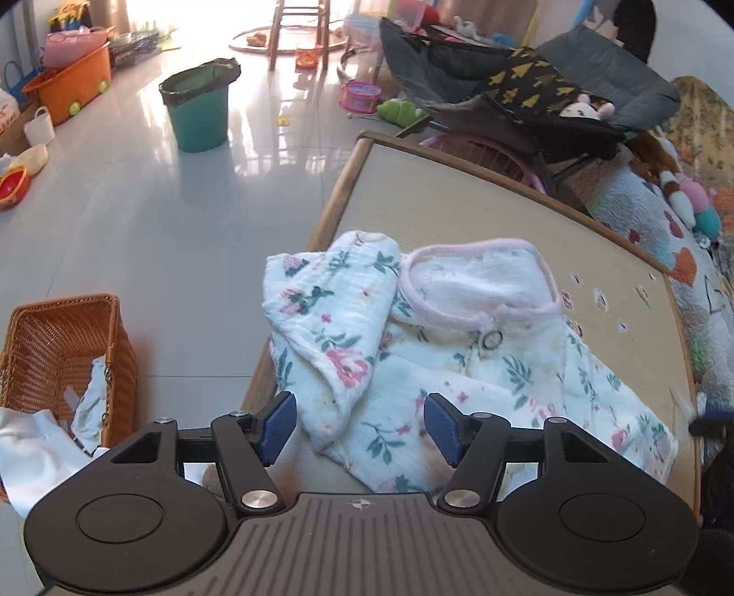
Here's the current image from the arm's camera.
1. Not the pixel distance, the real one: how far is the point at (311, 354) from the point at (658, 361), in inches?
15.2 inches
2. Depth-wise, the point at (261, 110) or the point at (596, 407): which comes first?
the point at (596, 407)
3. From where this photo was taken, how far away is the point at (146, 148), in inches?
37.8 inches
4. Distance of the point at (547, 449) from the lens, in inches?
2.9 inches
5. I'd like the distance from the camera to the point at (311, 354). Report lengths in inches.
7.2 inches
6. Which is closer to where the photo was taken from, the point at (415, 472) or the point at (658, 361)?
the point at (415, 472)
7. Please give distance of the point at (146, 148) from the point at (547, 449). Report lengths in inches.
54.2 inches
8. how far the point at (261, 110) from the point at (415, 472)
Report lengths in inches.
56.2 inches
